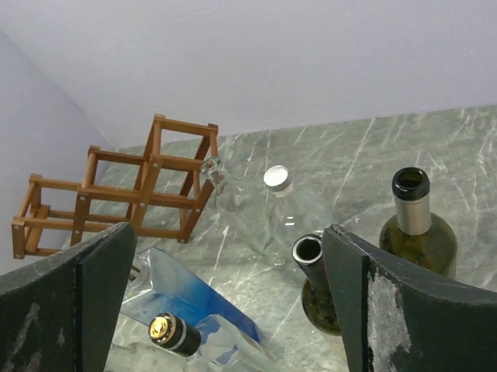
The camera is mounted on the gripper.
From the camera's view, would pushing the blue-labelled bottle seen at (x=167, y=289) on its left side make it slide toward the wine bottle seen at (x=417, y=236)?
Yes.
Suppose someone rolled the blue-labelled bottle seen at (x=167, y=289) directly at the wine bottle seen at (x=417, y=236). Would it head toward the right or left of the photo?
Right.
